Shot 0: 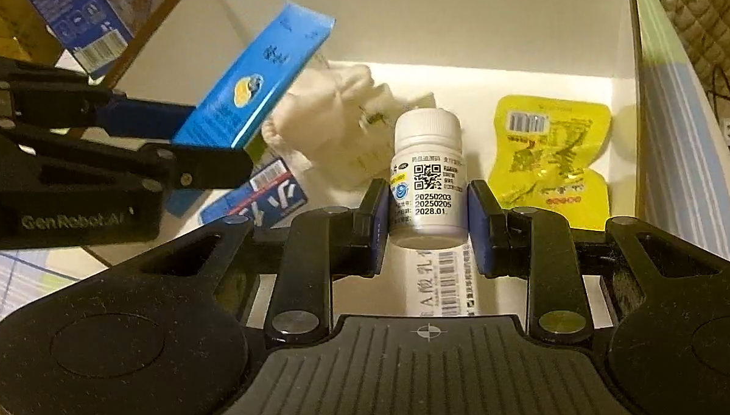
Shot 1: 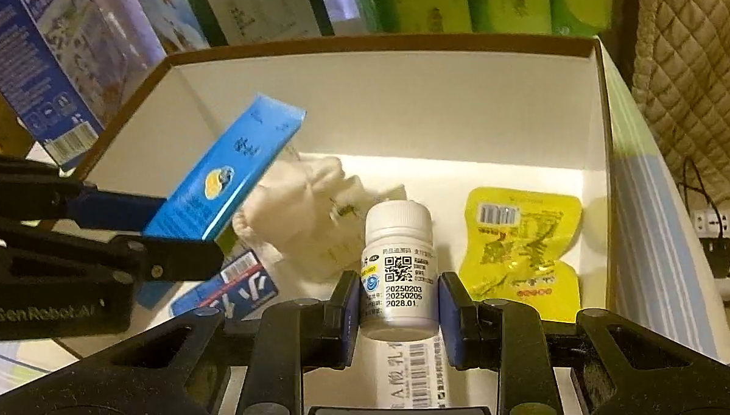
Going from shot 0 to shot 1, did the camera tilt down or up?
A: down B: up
B

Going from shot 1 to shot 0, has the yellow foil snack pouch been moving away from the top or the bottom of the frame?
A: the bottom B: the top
A

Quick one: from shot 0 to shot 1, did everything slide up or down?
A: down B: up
A

